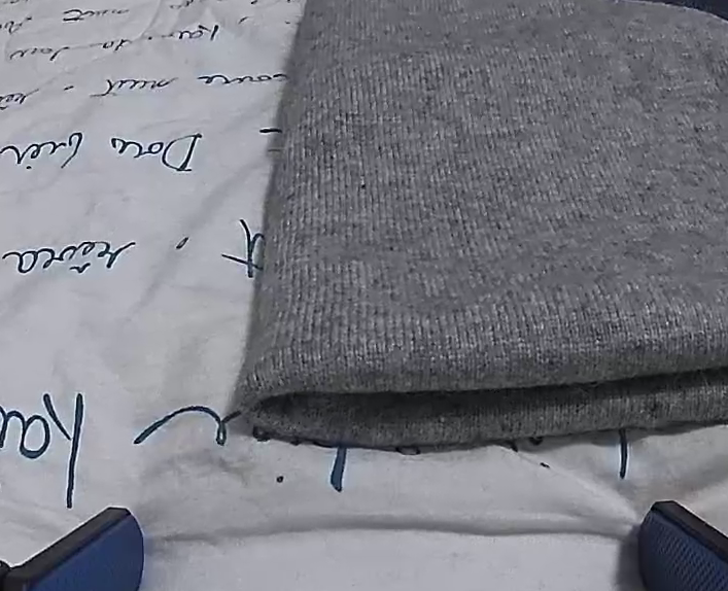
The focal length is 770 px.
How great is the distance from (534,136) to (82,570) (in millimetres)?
165

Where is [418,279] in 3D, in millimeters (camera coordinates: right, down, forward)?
(12, -3, 165)

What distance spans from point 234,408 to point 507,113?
0.12 meters

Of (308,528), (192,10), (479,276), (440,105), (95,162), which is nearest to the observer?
(308,528)

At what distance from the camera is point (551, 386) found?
15.1 cm

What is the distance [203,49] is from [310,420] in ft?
0.82

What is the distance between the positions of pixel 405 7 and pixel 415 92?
7.2 centimetres

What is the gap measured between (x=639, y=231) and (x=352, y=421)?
0.284 feet

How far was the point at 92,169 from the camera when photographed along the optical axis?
0.823 ft

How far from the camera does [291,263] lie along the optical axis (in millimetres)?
175

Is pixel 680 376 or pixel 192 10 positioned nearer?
pixel 680 376

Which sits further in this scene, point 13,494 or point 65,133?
point 65,133

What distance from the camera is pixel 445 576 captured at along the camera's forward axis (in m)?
0.13

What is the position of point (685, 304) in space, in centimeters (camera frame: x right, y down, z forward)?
(6.6, 0.1, 15.0)

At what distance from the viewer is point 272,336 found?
15.5 centimetres

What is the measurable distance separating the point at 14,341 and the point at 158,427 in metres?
0.05

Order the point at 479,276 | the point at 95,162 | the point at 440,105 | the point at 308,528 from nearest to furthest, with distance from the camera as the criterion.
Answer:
the point at 308,528 < the point at 479,276 < the point at 440,105 < the point at 95,162

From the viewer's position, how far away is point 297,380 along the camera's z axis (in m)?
0.15

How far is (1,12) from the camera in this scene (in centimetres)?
44.4

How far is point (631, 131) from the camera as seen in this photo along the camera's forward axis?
0.708ft

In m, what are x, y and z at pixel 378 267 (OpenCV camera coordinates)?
(0.003, -0.006, 0.170)

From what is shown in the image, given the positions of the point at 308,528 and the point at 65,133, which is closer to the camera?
the point at 308,528

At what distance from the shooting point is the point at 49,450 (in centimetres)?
15.6
